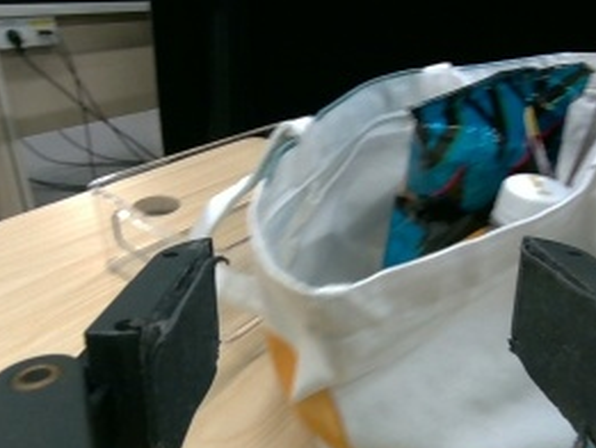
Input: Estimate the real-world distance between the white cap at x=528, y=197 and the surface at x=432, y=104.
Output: 0.068 meters
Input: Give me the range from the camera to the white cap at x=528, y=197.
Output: 0.205 meters
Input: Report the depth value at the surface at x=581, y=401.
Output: 0.077 meters
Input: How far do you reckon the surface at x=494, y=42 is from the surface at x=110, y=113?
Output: 1.291 meters
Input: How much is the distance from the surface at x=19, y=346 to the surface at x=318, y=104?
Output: 1.198 meters
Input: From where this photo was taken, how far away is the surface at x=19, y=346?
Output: 0.352 meters
